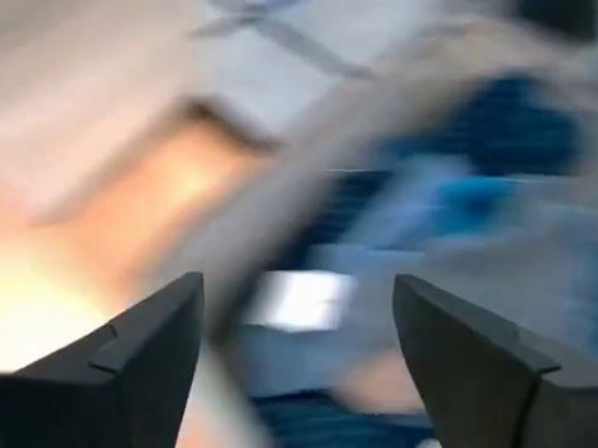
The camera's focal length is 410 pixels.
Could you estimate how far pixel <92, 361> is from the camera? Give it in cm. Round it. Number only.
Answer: 6
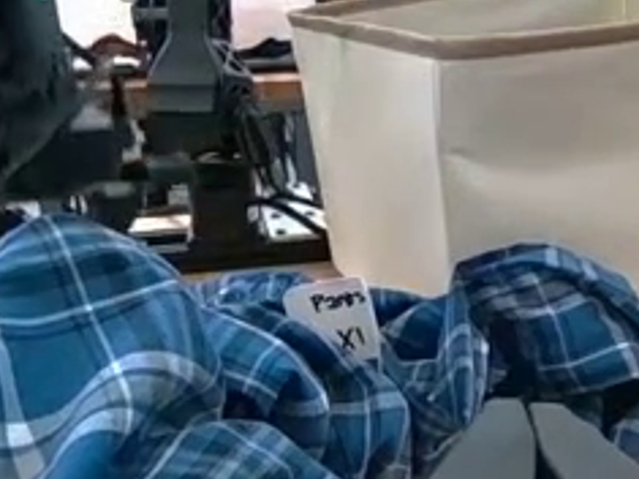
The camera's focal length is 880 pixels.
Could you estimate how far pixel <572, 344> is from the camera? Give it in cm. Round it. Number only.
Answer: 40
